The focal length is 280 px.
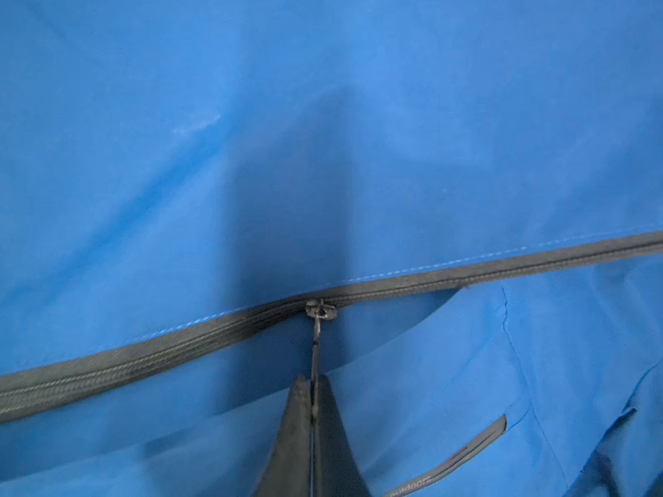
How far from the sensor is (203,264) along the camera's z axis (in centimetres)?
9.4

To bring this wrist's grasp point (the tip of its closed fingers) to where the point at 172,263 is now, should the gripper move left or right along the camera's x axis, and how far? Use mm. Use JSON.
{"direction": "left", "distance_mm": 48}

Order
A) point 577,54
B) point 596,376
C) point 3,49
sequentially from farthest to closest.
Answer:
point 596,376, point 577,54, point 3,49

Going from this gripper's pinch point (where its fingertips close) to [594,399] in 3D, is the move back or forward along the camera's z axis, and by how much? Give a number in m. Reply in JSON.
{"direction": "forward", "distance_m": 0.152}

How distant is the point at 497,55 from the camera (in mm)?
97

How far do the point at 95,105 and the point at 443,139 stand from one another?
0.114 metres

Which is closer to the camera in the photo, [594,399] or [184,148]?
[184,148]

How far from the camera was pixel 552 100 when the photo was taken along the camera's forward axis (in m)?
0.101

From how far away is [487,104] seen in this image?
10.0 centimetres

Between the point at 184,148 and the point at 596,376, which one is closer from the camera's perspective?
the point at 184,148

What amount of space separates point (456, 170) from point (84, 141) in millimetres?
123

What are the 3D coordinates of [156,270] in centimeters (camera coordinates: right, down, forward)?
(-5.9, 0.7, 8.9)

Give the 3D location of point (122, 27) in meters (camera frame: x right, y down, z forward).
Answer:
(-0.064, -0.063, 0.079)

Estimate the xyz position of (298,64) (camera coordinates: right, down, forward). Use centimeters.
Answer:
(-1.1, -5.7, 9.0)

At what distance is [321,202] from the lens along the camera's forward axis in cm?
10.1

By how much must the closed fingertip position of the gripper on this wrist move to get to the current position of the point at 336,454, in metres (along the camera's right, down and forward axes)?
(0.007, -0.004, -0.032)

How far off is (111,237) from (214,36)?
0.222 feet

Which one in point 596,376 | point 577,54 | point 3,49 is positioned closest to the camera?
point 3,49

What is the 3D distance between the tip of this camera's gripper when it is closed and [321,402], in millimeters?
17

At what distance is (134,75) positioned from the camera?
0.266 ft

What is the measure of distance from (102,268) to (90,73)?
2.22 inches

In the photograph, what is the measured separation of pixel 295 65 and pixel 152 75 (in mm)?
45

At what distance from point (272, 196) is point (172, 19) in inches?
2.31

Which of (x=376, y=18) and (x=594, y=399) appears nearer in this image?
(x=376, y=18)

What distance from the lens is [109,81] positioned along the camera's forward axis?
3.14 inches

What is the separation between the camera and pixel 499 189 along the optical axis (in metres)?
0.105

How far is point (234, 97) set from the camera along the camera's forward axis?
0.088 metres
